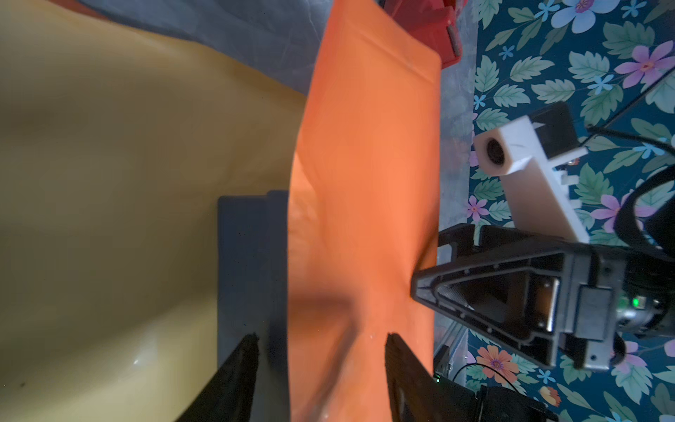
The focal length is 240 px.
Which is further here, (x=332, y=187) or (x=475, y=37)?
(x=475, y=37)

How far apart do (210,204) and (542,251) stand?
0.593 ft

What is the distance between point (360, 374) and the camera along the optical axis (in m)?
0.104

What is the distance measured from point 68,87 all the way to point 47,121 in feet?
0.044

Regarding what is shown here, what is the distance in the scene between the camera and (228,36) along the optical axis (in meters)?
0.123

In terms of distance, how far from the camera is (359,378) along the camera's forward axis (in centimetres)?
10.4

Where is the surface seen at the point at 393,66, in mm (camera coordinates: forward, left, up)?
(109, -33, 64)

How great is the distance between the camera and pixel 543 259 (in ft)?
0.431

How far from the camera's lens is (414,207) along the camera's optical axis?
0.134 meters

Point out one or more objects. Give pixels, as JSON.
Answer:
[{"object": "navy gift box", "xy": [251, 263]}]

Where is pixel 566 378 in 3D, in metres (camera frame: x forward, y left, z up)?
(0.529, -0.549, -0.346)

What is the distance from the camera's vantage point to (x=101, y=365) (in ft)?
0.317

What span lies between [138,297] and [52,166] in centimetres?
5.7

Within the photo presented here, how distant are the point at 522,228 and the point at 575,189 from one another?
0.498 m

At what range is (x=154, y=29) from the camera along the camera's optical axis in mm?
101

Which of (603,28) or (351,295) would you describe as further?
(603,28)

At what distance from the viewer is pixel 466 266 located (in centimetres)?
13.9
